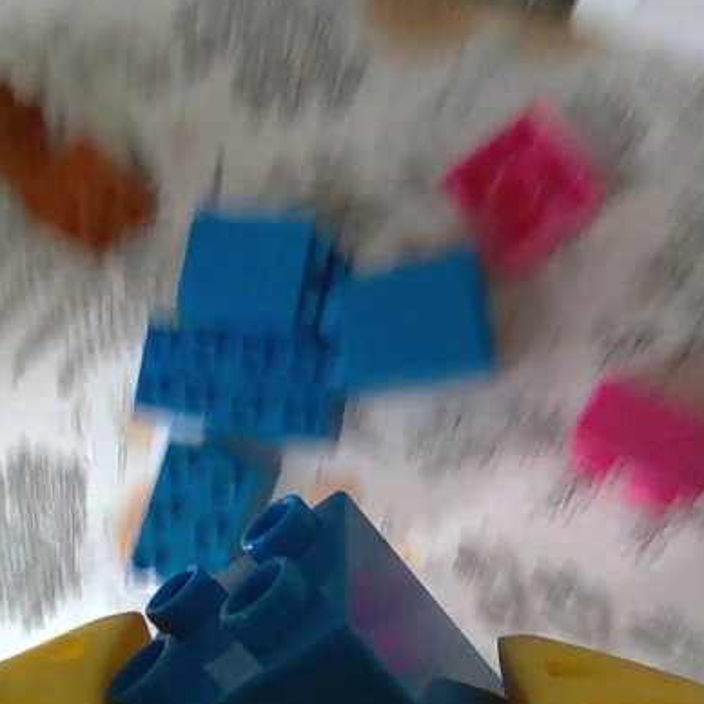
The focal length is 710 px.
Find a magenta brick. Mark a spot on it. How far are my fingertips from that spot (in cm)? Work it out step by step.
Where the fingertips would meet: at (330, 666), depth ~ 9.3 cm
Magenta brick: at (527, 189), depth ~ 18.9 cm
Ahead = object depth - fingertip depth = 18.9 - 9.3 = 9.6 cm
Right of the fingertips ~ 5.4 cm
Down from the fingertips ~ -9.1 cm
Total distance = sqrt(ahead**2 + right**2 + down**2) = sqrt(9.6**2 + 5.4**2 + (-9.1)**2) = 14.3 cm
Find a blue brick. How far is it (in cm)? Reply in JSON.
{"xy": [305, 695], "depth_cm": 6.3}
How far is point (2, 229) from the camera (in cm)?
27.2
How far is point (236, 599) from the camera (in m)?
0.07
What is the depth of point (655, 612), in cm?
18.9
